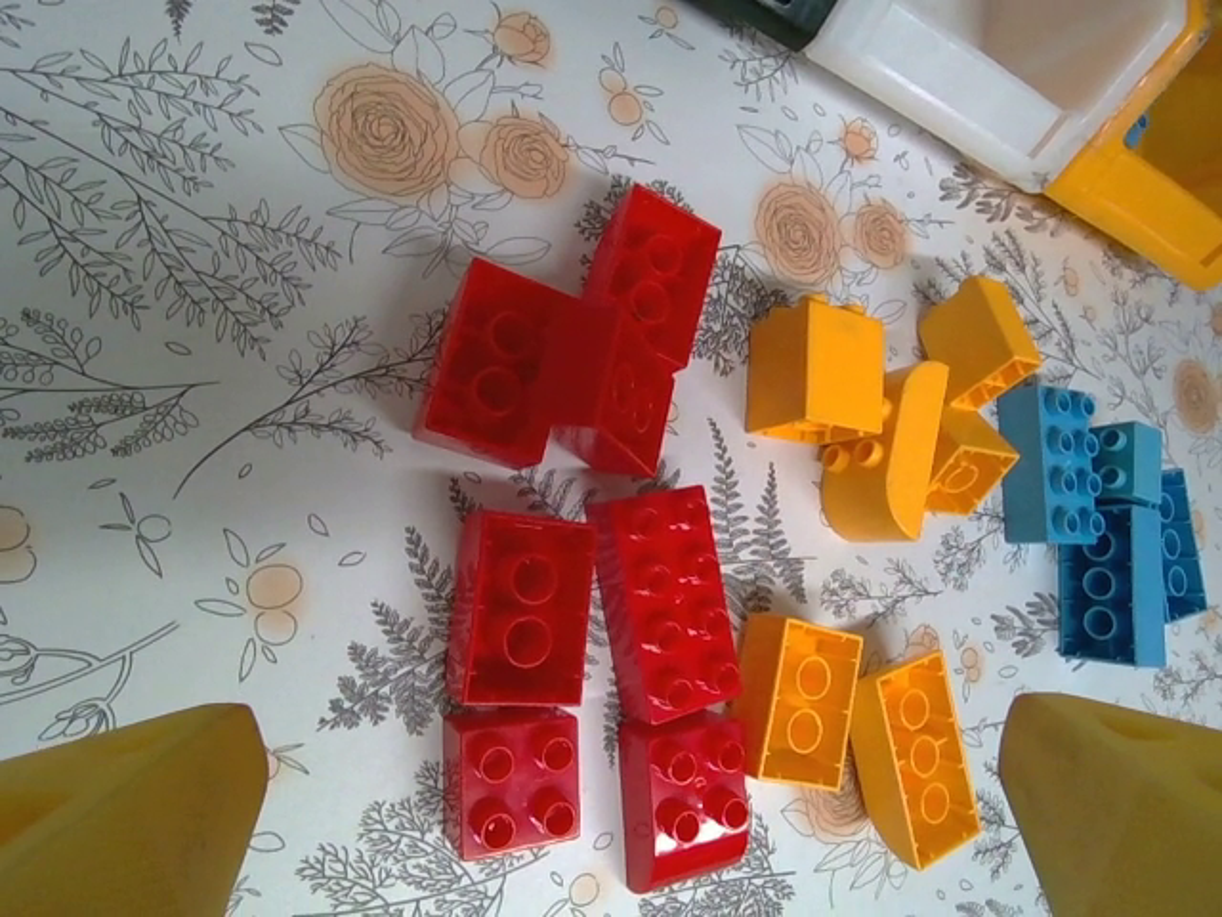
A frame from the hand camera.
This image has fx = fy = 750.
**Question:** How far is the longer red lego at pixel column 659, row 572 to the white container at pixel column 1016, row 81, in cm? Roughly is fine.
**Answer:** It comes to 22 centimetres.

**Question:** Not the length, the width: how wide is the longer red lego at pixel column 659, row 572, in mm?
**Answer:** Around 35 millimetres across.

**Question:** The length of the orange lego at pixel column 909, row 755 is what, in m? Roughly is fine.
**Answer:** Looks like 0.06 metres.

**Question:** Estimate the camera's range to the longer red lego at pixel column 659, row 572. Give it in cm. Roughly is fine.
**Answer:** About 21 centimetres.

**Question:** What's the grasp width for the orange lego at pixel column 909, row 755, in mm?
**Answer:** Just about 36 millimetres.

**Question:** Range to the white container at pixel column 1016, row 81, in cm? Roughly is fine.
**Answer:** About 27 centimetres from the camera.

